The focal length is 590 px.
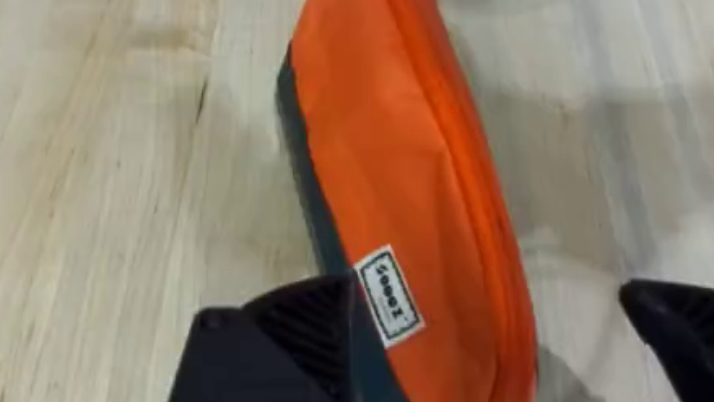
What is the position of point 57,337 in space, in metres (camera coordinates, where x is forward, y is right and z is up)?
(0.256, -0.130, -0.059)

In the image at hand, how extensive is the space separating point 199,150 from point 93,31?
0.100m

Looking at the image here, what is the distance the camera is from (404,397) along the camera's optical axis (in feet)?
0.776

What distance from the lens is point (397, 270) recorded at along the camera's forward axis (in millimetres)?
231

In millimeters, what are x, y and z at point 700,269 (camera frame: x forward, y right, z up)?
(312, 183, -36)

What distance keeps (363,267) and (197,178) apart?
10.8cm

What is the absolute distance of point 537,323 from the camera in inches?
11.25

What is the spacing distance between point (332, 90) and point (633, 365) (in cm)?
19.3

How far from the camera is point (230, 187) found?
0.991 feet

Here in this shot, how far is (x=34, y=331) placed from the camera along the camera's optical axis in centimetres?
25.6

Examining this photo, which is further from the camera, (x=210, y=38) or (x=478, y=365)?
(x=210, y=38)

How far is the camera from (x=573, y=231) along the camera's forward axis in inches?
12.34

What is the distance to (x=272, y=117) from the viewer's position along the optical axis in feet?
1.069

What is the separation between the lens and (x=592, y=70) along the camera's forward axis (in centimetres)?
37.3

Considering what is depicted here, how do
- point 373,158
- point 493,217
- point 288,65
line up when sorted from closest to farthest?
1. point 493,217
2. point 373,158
3. point 288,65

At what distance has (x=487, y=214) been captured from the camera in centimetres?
20.0

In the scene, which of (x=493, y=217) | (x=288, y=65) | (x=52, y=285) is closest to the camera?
(x=493, y=217)

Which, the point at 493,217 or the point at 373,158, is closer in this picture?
the point at 493,217

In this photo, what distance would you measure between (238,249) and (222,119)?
0.254 feet

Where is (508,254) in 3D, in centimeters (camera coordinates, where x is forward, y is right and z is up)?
(20.0, 5.1, -1.8)

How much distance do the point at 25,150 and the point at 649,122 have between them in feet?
1.139

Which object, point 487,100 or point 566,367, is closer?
point 566,367

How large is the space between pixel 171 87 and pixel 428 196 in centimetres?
18.1
